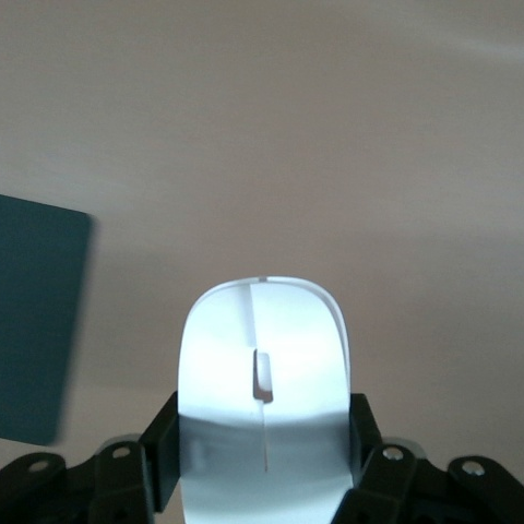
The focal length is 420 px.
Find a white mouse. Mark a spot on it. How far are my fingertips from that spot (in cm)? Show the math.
Where the fingertips would meet: pixel (268, 426), depth ≈ 16.4 cm
White mouse: pixel (263, 381), depth ≈ 14.0 cm
Ahead = object depth - fingertip depth = 14.0 - 16.4 = -2.4 cm
Right of the fingertips ≈ 0.0 cm
Down from the fingertips ≈ -2.4 cm
Total distance = sqrt(ahead^2 + right^2 + down^2) = sqrt((-2.4)^2 + 0.0^2 + (-2.4)^2) = 3.4 cm
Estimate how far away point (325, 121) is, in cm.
35.2
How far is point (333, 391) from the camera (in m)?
0.141
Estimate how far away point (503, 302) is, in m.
0.376
